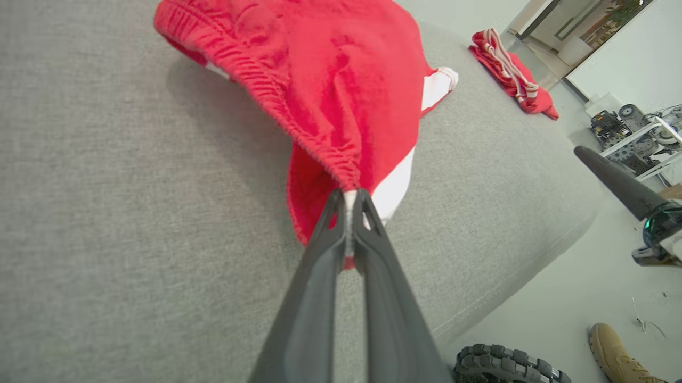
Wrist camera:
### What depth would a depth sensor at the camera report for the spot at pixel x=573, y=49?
Around 3.341 m.

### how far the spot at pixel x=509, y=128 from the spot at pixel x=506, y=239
Close to 0.188 m.

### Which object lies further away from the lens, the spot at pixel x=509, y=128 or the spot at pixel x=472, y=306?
It's the spot at pixel x=509, y=128.

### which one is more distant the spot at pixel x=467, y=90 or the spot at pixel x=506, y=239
The spot at pixel x=467, y=90 is the farther one.

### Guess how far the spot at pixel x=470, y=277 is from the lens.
Looks like 0.208 m.

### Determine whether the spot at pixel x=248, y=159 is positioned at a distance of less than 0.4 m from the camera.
Yes.

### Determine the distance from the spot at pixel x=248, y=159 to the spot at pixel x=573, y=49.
Just about 4.845 m.

